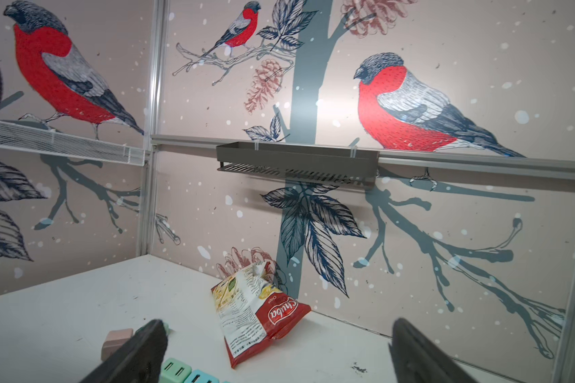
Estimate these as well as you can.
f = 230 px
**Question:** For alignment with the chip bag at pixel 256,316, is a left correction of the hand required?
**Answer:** Yes.

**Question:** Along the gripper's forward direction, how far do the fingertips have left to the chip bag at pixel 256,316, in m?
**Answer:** About 0.27 m.

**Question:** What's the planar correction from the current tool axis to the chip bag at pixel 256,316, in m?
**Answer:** 0.04 m left and 0.34 m down.

